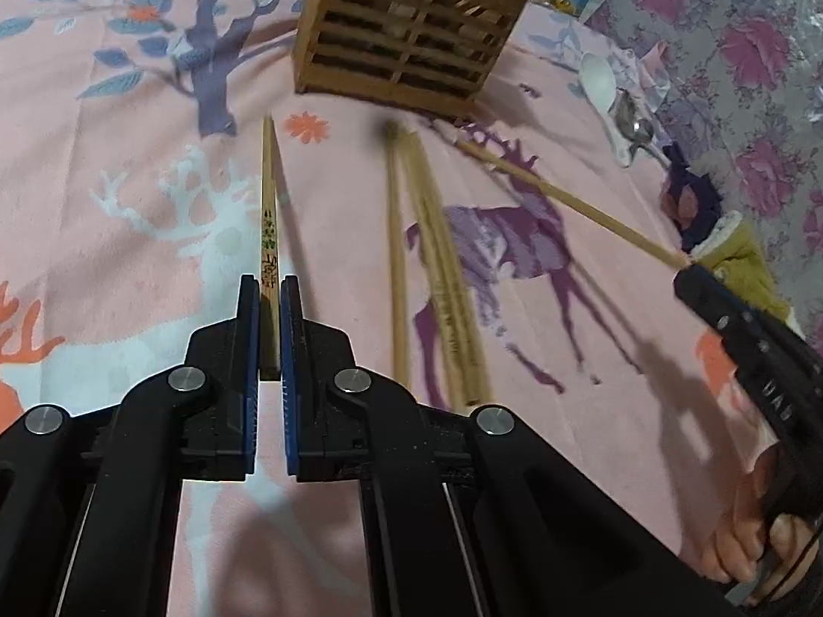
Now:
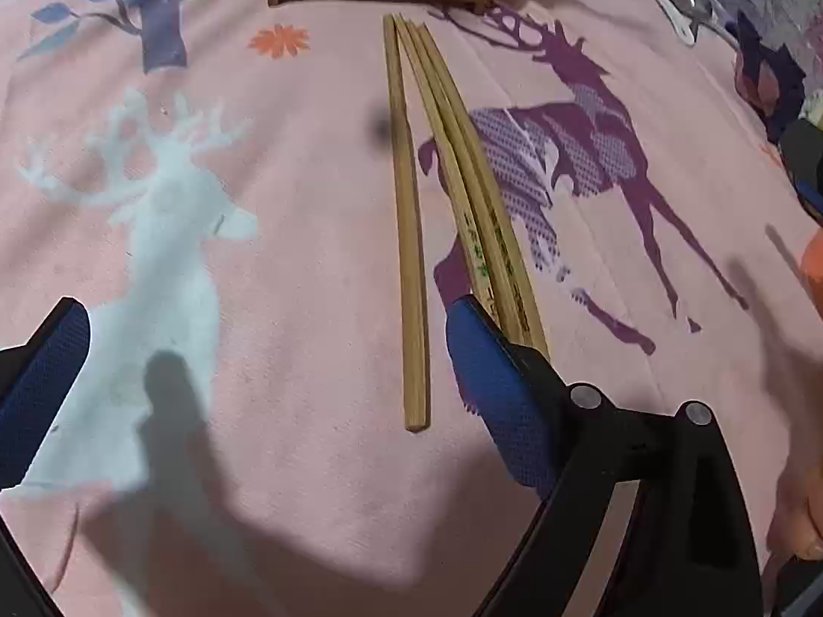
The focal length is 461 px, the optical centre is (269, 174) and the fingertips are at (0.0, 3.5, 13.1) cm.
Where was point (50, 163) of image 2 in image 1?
[126, 197]
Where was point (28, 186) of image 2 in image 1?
[106, 213]
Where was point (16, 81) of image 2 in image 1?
[84, 115]
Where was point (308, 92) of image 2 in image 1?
[329, 174]
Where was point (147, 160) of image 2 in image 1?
[208, 210]
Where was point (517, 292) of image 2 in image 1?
[469, 339]
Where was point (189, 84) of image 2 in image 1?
[238, 152]
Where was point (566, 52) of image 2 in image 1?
[520, 167]
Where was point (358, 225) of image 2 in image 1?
[363, 279]
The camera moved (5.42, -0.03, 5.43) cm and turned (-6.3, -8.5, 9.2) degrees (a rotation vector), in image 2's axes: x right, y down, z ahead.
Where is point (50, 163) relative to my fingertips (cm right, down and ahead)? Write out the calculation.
Match in image 1: (126, 197)
Lens distortion: too large to triangulate
Depth: about 17.9 cm
Right of the camera: about -9.3 cm
Down from the camera: about -0.5 cm
From the fingertips = (right, down, depth) - fingertips = (-9.3, -0.5, 17.9) - (0.0, 3.5, 13.1) = (-9.3, -4.0, 4.8) cm
Would the fingertips close on that exact spot? no
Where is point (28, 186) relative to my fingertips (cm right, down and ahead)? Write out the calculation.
Match in image 1: (106, 213)
Lens distortion: too large to triangulate
Depth: about 17.2 cm
Right of the camera: about -10.0 cm
Down from the camera: about 0.5 cm
From the fingertips = (right, down, depth) - fingertips = (-10.0, 0.5, 17.2) - (0.0, 3.5, 13.1) = (-10.0, -3.0, 4.1) cm
Would the fingertips close on that exact spot? no
